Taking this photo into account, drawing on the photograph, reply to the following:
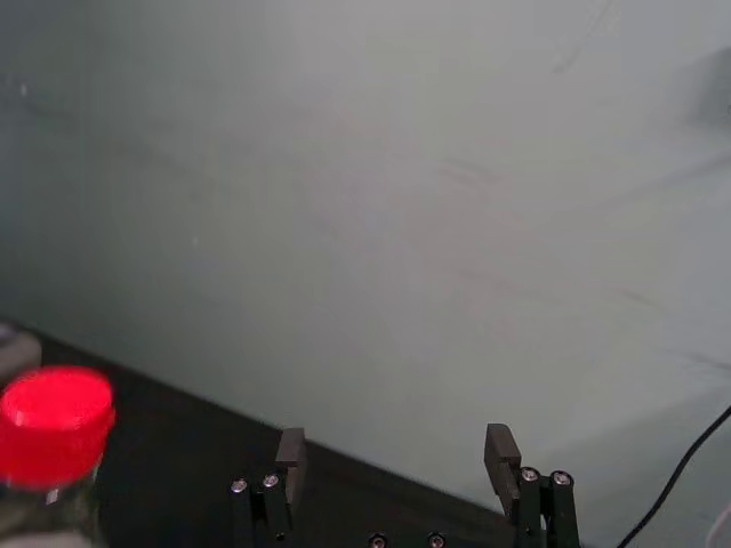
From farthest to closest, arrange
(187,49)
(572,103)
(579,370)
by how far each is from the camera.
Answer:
(579,370) → (187,49) → (572,103)

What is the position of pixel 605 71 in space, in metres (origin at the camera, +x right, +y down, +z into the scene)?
(0.315, -0.266, 0.582)

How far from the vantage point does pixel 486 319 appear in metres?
0.687

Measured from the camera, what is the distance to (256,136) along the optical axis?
2.164 feet

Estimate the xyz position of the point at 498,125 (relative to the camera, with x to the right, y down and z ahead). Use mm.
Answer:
(183, -206, 614)

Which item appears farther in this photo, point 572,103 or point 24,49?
point 24,49

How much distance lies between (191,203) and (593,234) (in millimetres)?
601

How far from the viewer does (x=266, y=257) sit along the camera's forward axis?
2.317 feet

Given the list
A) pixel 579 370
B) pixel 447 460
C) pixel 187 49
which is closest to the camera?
pixel 187 49

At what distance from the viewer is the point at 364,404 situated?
0.752m

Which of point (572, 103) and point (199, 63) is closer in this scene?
point (572, 103)

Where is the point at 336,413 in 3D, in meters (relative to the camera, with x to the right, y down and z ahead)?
(-0.048, 0.236, 0.763)

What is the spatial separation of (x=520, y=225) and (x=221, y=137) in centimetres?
45.7

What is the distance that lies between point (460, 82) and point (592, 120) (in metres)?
0.183

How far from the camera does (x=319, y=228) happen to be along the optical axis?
684 mm

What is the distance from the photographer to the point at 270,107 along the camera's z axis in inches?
25.47

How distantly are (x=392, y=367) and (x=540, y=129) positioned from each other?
1.363 feet

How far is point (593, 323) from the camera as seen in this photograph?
667 millimetres

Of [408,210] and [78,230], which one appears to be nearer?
[408,210]

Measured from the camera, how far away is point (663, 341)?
2.168ft

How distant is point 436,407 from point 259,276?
35.6 cm

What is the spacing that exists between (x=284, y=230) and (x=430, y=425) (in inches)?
15.65

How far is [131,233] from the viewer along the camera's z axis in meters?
0.725
